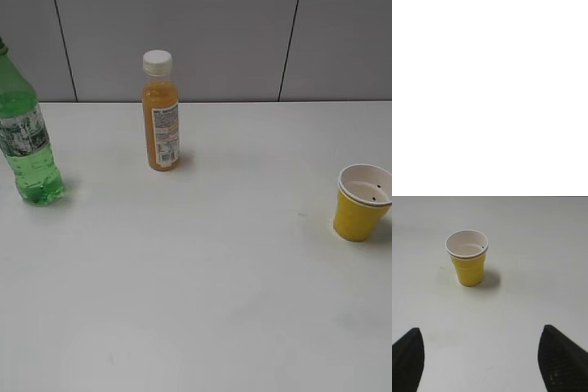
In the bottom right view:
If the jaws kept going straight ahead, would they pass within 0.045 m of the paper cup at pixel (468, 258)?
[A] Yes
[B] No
A

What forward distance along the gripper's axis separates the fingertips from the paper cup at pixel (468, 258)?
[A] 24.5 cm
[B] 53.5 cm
A

